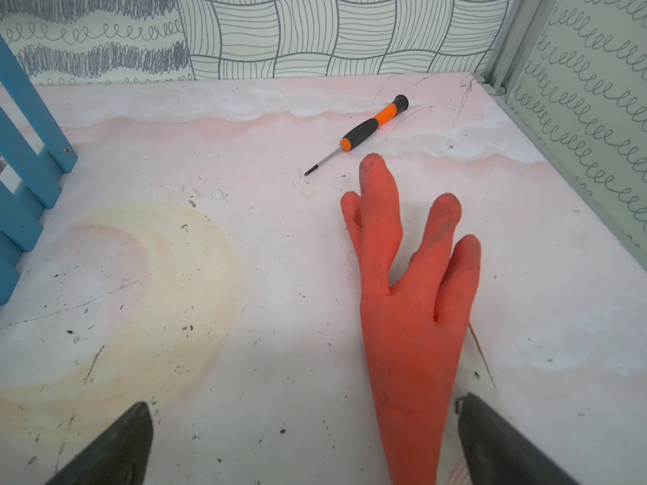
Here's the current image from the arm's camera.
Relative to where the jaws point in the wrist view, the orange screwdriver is 40 millimetres up.
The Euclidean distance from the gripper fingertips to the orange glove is 84 millimetres.
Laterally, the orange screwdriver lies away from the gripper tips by 50 millimetres to the right.
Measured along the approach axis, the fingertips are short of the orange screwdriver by 229 millimetres.
